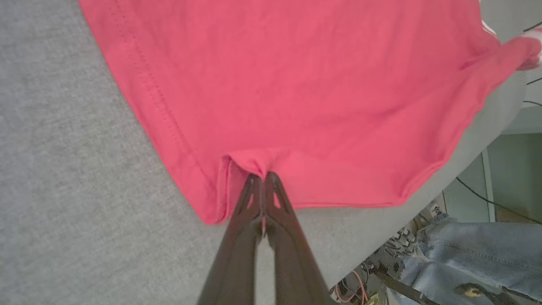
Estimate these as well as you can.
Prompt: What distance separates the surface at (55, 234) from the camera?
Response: ~103mm

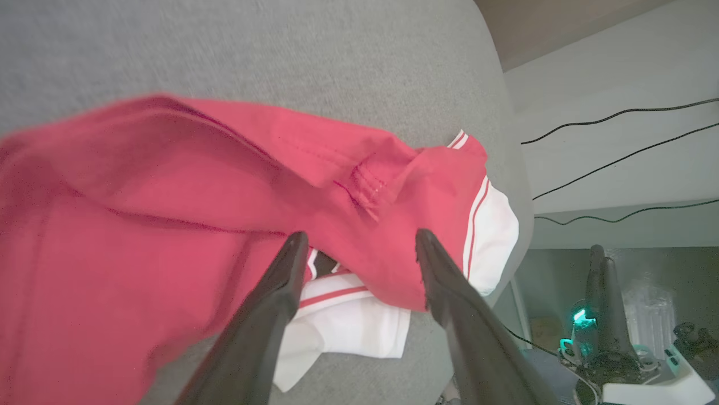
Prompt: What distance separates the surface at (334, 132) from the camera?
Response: ~122mm

